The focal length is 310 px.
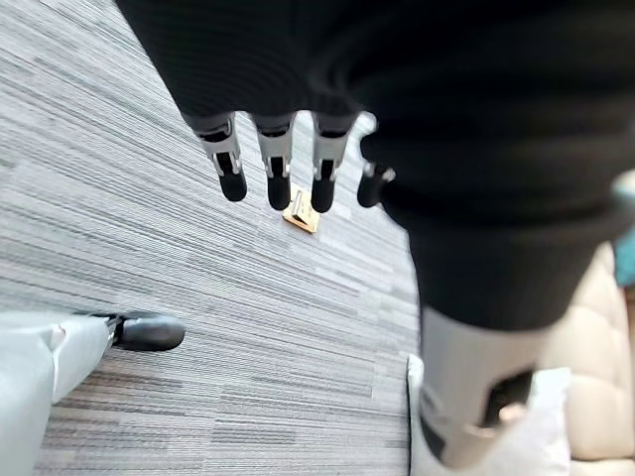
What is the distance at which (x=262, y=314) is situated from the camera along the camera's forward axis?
70.8 cm

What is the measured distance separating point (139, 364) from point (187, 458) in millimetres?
198

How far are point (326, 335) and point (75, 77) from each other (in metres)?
0.738

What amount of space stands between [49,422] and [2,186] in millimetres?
366

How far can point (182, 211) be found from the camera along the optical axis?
0.627m

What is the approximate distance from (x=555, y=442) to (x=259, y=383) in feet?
2.480

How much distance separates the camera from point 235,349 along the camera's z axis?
660mm

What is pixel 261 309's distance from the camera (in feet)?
2.323

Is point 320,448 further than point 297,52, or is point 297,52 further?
point 320,448

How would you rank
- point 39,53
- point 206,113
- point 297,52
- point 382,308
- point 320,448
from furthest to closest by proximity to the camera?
1. point 382,308
2. point 320,448
3. point 39,53
4. point 206,113
5. point 297,52

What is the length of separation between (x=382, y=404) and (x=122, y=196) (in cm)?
83.0

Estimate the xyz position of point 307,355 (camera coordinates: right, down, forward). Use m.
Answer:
(-0.042, 0.243, 0.768)

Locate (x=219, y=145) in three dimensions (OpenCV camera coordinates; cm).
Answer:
(-4.4, -4.7, 13.0)

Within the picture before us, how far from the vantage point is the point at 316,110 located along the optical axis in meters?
0.090

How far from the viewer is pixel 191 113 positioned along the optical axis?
0.090m

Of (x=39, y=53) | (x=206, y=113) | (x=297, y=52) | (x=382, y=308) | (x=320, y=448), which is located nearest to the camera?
(x=297, y=52)

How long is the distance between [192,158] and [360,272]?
531mm

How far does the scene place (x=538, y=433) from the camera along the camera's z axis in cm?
78.6

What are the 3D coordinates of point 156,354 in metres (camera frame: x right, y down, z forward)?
(-0.305, 0.177, 0.568)

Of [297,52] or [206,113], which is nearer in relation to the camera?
[297,52]

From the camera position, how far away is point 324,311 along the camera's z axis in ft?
2.684

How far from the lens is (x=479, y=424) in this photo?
7.7cm

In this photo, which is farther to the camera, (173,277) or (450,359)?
(173,277)
